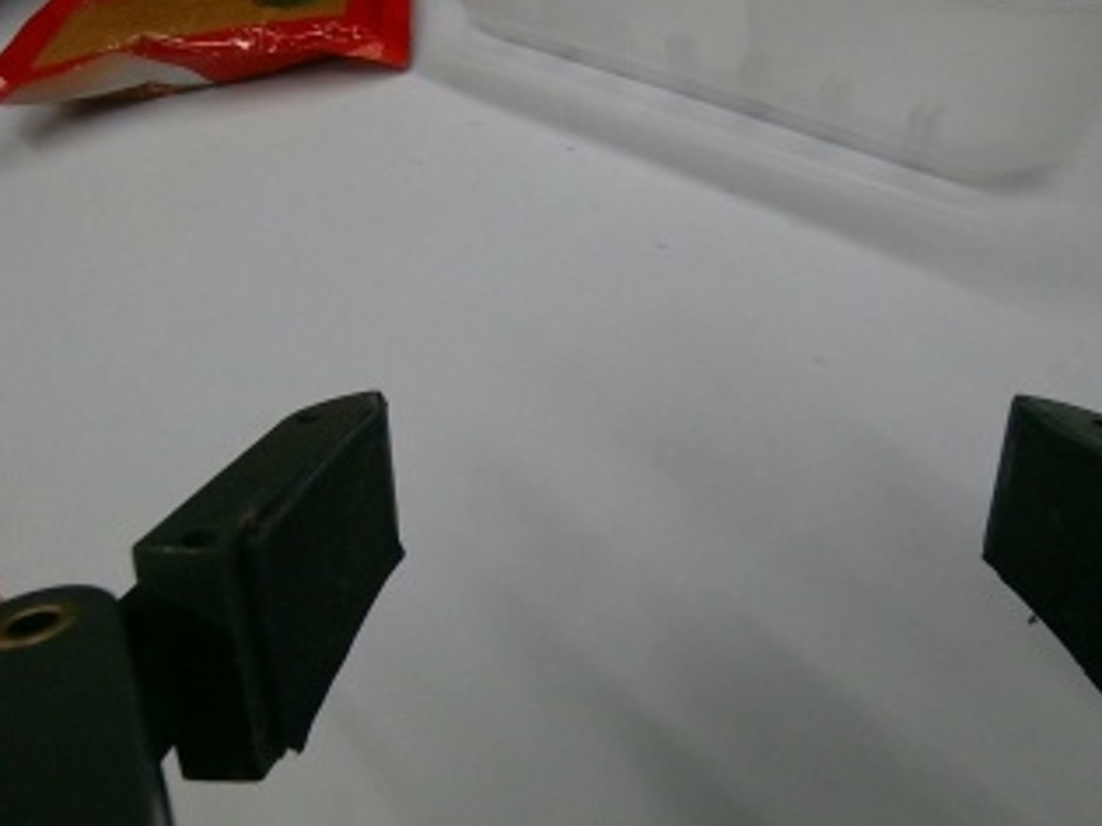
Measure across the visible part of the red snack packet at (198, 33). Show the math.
Actual size ≈ 14.8 cm
Opposite edges: (8, 47), (406, 19)
Size in pixels = √((406 − 8)² + (47 − 19)²) = 399 px
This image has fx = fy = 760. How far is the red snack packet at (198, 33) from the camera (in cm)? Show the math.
Depth = focal length × actual size ÷ size in pixels = 760 × 14.8 ÷ 399 = 28.2 cm
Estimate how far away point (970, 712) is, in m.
0.122
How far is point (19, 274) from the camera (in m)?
0.225
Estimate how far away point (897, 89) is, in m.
0.183
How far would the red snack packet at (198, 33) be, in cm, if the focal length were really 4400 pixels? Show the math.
Depth = focal length × actual size ÷ size in pixels = 4400 × 14.8 ÷ 399 = 163.2 cm
